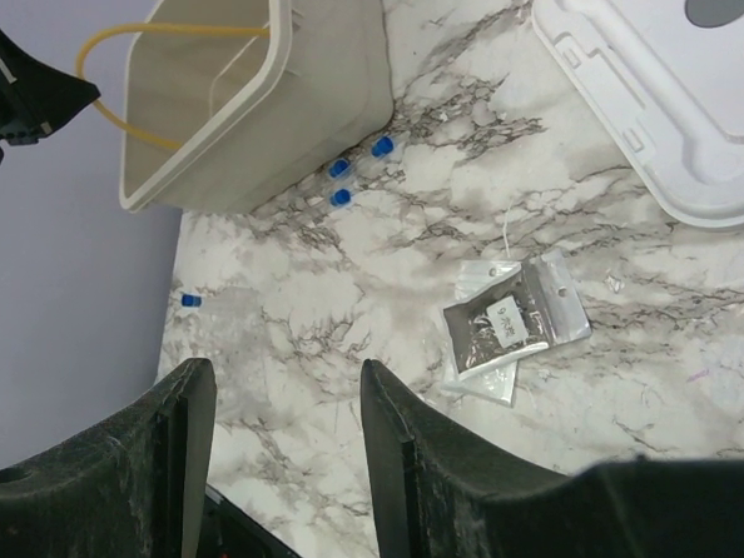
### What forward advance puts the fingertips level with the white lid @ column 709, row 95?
Roughly 0.177 meters.

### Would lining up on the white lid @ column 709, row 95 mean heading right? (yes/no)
Yes.

